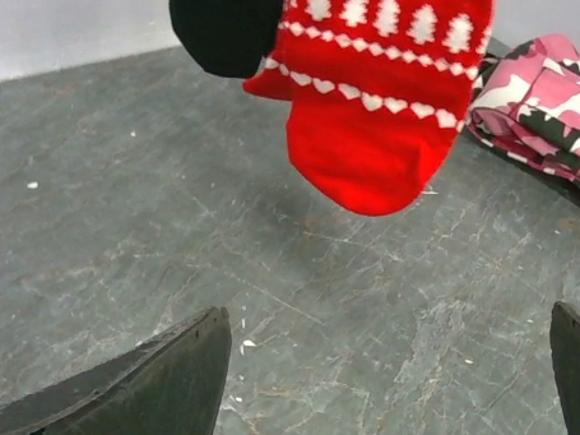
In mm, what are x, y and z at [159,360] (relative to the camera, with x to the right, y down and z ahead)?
(-24, 27, 109)

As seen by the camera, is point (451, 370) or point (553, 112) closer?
point (451, 370)

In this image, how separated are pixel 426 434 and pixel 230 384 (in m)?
0.132

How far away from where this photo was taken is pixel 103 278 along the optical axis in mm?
420

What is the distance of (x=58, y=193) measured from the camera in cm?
47.8

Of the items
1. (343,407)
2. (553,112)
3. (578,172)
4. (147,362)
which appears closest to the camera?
(147,362)

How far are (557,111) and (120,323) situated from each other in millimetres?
452

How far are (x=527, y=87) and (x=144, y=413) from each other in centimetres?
56.3

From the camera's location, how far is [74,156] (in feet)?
1.677

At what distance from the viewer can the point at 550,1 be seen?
74.0 cm

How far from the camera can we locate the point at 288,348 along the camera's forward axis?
386 millimetres

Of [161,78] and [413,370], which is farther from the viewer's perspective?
[161,78]

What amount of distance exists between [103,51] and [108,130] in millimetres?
137

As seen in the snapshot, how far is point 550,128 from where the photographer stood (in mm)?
521

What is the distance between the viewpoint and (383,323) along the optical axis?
0.406 metres

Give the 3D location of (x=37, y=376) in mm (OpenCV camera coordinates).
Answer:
(-150, 98, 362)

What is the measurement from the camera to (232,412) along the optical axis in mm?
351

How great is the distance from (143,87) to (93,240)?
0.693ft

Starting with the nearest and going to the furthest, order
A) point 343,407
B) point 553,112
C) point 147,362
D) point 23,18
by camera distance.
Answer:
point 147,362
point 343,407
point 553,112
point 23,18

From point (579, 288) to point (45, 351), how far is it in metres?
0.411

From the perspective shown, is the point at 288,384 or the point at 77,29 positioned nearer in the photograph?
the point at 288,384

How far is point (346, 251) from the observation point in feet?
1.494

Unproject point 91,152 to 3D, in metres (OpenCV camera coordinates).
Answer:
(-0.166, -0.055, 0.517)
